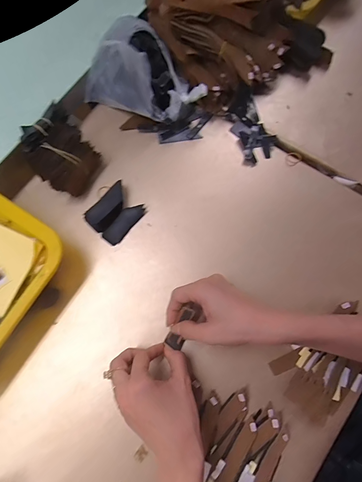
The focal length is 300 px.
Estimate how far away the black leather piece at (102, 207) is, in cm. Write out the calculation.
Endpoints: (122, 186), (86, 222)
Physical span ≈ 7.2 cm
Apparent span = √((122 − 86)² + (222 − 186)²) = 51 px
Depth = focal length × physical span ÷ apparent span = 300 × 7.2 ÷ 51 = 42.4 cm
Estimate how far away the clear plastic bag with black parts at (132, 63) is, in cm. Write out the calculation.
Endpoints: (101, 38), (176, 119)
Physical span ≈ 16.0 cm
Apparent span = √((176 − 101)² + (119 − 38)²) = 110 px
Depth = focal length × physical span ÷ apparent span = 300 × 16.0 ÷ 110 = 43.6 cm
